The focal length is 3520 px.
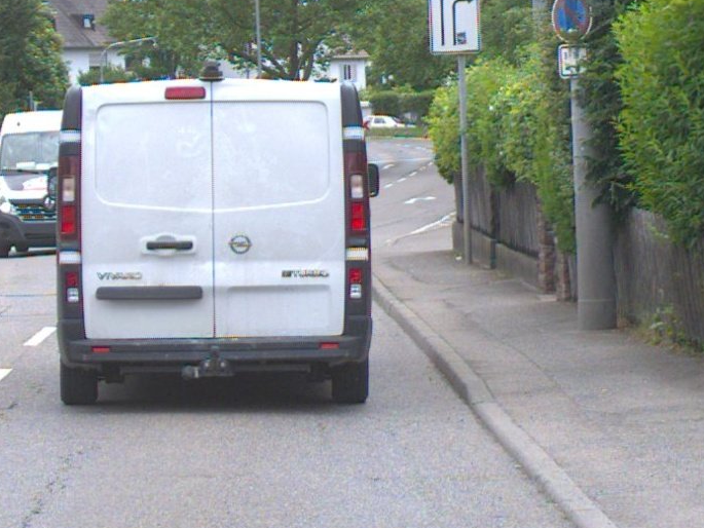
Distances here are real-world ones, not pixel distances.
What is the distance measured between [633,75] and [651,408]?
629cm

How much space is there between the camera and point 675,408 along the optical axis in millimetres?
19537

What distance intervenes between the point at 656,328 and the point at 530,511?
1121 cm

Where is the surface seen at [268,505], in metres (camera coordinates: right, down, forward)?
(-0.36, 1.04, 15.20)

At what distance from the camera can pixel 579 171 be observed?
3020 cm

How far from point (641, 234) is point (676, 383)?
533 centimetres

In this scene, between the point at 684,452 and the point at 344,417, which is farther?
the point at 344,417

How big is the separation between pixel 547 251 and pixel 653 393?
1644cm

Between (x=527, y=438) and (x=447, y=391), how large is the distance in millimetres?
3551

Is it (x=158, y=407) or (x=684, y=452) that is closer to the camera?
(x=684, y=452)

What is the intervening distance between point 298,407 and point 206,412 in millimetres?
617

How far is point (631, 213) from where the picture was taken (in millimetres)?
26070

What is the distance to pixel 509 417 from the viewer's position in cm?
1990

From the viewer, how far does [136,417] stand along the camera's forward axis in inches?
788

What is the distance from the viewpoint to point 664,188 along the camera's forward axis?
2603 centimetres

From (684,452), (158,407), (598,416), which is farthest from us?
(158,407)

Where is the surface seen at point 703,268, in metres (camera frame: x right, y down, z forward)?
(2.33, 0.03, 23.48)

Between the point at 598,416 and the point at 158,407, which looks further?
the point at 158,407

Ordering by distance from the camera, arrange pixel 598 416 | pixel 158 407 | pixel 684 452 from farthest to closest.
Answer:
pixel 158 407 → pixel 598 416 → pixel 684 452

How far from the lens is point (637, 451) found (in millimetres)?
17115

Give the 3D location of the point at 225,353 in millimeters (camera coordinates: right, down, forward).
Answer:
(-708, 498, 19683)

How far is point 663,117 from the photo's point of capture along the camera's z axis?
2229 cm

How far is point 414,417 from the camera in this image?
20.2 metres
